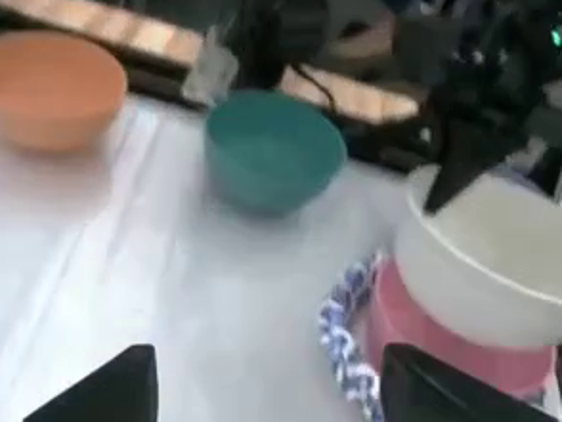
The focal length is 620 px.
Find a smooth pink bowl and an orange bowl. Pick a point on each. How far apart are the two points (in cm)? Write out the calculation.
Smooth pink bowl: pixel (515, 369), depth ~ 48.5 cm
Orange bowl: pixel (50, 79), depth ~ 71.8 cm
Difference across the image ~ 52.2 cm
Depth difference = 71.8 - 48.5 = 23.3 cm
Straight-line distance = sqrt(difference across the image**2 + depth difference**2) = sqrt(52.2**2 + 23.3**2) = 57.2 cm
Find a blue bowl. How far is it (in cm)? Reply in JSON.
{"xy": [276, 147], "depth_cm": 71.6}
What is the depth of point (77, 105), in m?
0.713
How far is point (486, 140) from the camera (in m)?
0.438
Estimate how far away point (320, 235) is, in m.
0.718
